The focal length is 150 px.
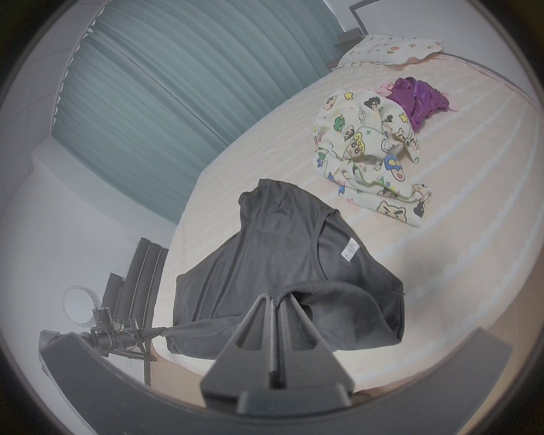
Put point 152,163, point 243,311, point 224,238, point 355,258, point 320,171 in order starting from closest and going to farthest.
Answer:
point 355,258 → point 243,311 → point 320,171 → point 224,238 → point 152,163

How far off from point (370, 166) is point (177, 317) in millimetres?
661

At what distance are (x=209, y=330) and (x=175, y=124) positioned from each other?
1794 mm

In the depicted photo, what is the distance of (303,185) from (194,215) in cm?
66.6

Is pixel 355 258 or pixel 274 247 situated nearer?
pixel 355 258

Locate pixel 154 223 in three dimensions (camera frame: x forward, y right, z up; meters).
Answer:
(2.043, -1.957, -0.091)

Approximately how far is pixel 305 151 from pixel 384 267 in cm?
39.0

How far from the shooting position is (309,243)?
0.263m

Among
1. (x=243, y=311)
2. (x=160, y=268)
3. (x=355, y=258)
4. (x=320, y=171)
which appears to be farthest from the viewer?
(x=160, y=268)

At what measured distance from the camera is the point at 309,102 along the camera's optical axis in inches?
26.33

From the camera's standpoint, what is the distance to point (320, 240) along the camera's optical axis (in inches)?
10.03

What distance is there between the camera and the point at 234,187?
617mm

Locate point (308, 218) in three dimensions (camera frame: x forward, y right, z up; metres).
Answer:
(0.284, 0.073, -0.001)

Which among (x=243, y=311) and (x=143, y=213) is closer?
(x=243, y=311)

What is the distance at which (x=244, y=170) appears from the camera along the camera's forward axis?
65.0 cm

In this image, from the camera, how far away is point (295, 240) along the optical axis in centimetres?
28.6

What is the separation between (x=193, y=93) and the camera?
1.027 metres

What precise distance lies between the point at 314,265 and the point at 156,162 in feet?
6.972

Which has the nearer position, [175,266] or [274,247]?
[274,247]

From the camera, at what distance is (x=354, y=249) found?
0.202 meters

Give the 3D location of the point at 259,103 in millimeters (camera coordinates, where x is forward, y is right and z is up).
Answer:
(1217, -122, 1118)

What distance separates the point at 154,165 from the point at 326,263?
2185mm

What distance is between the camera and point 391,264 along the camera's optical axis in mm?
169
